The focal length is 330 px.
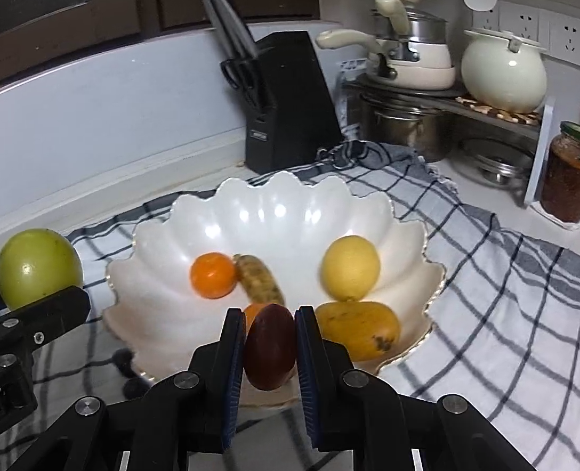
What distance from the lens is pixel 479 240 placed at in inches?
14.26

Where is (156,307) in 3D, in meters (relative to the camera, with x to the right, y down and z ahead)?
(-0.122, 0.067, 0.280)

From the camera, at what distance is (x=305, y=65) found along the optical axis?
0.456 m

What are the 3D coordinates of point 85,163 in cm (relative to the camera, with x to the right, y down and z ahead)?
(-32.0, -11.3, 43.5)

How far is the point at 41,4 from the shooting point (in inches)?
11.58

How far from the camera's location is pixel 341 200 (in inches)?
14.27

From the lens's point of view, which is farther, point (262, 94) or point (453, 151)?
point (453, 151)

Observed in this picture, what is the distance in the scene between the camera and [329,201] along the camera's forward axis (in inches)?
14.51

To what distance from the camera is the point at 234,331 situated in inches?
3.99

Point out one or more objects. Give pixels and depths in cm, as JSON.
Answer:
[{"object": "lemon", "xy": [351, 268], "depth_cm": 27.4}, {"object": "spotted yellow fruit", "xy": [260, 278], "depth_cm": 29.4}, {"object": "rack", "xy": [440, 99], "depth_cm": 47.9}, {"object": "mango", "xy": [357, 329], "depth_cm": 22.6}, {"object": "small dark red fruit", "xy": [271, 347], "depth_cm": 10.9}, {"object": "checked cloth", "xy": [531, 291], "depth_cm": 29.0}]

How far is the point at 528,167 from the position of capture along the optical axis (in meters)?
0.455

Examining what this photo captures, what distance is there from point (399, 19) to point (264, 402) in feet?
1.707

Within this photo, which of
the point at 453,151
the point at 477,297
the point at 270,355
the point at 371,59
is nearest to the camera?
the point at 270,355

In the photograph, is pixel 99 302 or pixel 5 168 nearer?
pixel 99 302

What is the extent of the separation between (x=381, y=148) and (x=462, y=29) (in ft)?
1.124

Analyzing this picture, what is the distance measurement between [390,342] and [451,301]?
123 millimetres

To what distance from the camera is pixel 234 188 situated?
1.236 feet

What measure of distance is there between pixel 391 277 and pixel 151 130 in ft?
1.388
